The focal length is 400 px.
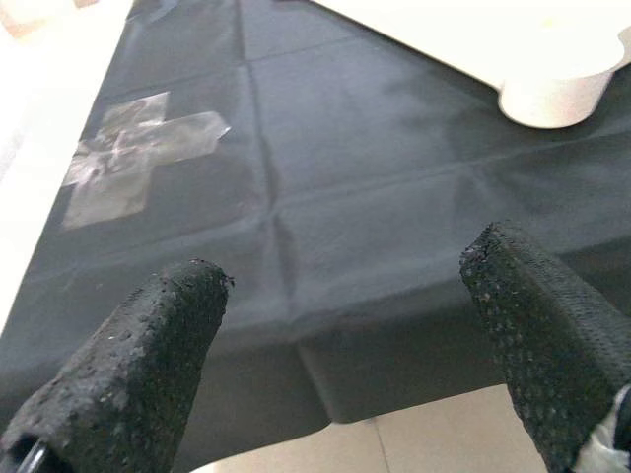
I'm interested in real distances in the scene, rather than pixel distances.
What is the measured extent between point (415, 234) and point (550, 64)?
123 mm

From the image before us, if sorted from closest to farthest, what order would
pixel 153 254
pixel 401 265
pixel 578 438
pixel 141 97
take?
1. pixel 578 438
2. pixel 401 265
3. pixel 153 254
4. pixel 141 97

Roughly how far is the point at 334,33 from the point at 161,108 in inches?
6.66

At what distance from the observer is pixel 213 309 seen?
0.304ft

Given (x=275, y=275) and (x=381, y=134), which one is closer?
(x=275, y=275)

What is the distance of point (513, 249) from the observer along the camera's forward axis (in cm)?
8.5

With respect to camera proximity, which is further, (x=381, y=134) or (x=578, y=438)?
(x=381, y=134)

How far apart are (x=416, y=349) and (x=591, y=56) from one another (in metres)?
0.181

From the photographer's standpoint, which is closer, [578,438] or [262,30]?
[578,438]

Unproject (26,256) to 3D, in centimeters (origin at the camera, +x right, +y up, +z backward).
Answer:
(-17.9, -1.1, -24.1)

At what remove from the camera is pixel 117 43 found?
0.438 meters

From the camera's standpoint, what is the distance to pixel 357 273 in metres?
0.192

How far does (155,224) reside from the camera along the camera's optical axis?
23.8 cm

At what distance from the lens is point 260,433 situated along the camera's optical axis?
0.735ft

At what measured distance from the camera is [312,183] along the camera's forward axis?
23.8 centimetres

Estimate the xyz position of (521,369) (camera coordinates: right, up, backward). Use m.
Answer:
(0.039, -0.026, -0.078)

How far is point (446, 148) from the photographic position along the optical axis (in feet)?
0.773

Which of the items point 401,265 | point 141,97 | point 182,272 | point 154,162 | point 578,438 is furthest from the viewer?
point 141,97

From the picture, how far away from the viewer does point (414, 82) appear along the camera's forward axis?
0.287 m

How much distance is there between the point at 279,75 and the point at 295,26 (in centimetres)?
9.3

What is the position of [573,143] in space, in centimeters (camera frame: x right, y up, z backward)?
(14.0, 5.3, -21.9)

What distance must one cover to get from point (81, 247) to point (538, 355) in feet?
0.796

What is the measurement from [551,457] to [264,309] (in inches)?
5.39
